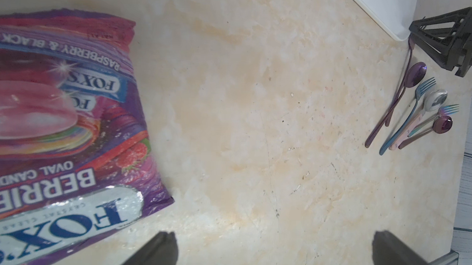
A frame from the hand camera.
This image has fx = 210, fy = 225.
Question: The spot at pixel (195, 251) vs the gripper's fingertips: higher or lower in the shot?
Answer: lower

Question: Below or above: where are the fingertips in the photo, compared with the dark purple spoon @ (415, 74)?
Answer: below

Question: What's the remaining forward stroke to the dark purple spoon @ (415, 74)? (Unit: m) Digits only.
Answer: 0.333

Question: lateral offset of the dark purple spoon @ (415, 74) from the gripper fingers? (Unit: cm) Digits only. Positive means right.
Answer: +28.7

